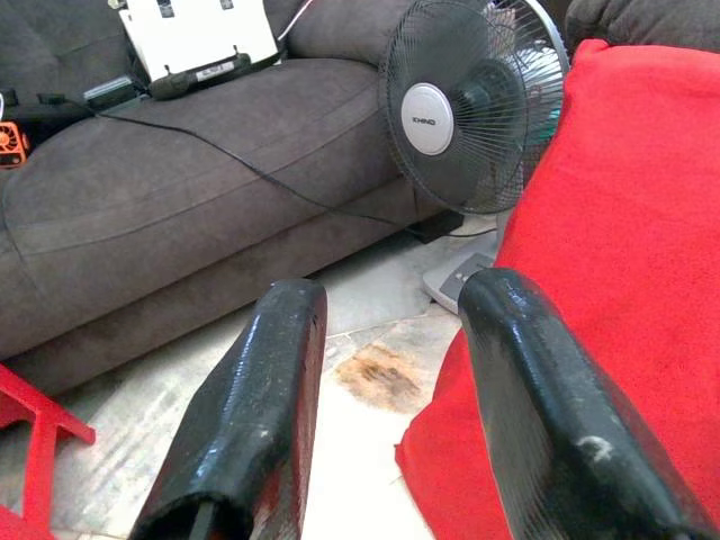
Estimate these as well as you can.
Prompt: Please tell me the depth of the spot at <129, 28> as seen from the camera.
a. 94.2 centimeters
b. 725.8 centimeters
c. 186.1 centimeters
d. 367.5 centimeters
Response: a

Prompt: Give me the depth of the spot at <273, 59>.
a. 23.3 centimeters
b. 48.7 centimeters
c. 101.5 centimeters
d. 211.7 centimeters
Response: c

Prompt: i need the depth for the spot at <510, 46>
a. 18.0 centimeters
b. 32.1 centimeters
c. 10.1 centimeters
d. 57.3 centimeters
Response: d

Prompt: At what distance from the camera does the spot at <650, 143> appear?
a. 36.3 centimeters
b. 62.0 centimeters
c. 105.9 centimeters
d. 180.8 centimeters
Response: a

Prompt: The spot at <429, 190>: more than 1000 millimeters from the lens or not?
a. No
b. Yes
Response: a

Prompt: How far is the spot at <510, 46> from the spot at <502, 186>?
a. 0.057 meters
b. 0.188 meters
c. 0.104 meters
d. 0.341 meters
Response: b

